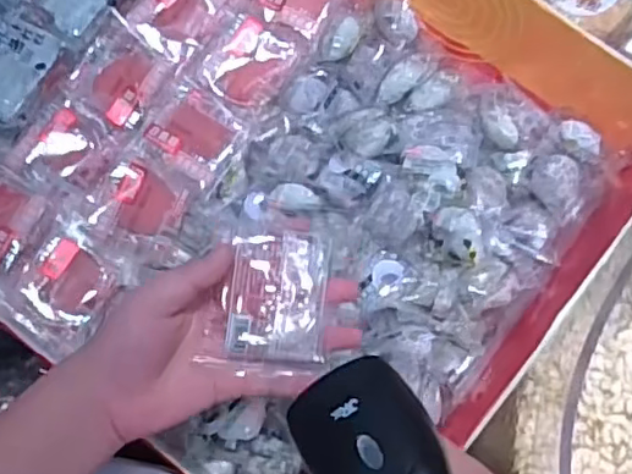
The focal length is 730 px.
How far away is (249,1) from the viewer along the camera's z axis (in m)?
0.657

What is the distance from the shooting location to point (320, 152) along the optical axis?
62.9cm

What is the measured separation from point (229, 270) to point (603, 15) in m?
0.394

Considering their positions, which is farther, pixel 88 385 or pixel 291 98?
pixel 291 98

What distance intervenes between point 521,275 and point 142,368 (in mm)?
341

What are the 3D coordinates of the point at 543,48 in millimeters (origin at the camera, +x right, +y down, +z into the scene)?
(182, -152, 614)

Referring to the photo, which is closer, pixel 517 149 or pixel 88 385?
pixel 88 385

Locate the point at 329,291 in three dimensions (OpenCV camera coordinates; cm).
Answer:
(0.8, 3.3, 44.9)

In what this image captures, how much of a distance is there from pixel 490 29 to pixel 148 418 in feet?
1.370

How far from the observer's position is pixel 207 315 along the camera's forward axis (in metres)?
0.441

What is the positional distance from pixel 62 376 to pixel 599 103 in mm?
468

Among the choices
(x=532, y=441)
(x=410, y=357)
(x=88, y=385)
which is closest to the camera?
(x=88, y=385)

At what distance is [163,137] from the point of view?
62.9cm

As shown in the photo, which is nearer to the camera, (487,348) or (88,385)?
(88,385)

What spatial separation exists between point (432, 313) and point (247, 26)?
11.61 inches

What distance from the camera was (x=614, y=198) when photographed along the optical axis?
0.608 meters

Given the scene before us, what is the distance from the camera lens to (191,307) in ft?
1.347

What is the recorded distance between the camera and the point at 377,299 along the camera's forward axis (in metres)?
0.591

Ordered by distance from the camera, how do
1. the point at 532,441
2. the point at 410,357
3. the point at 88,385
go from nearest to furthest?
1. the point at 88,385
2. the point at 410,357
3. the point at 532,441

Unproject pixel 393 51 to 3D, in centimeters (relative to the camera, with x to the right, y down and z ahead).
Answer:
(6.6, -16.0, 64.3)

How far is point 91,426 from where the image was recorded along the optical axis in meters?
0.413

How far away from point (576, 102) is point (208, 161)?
30.9cm

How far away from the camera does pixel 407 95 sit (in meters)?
0.640
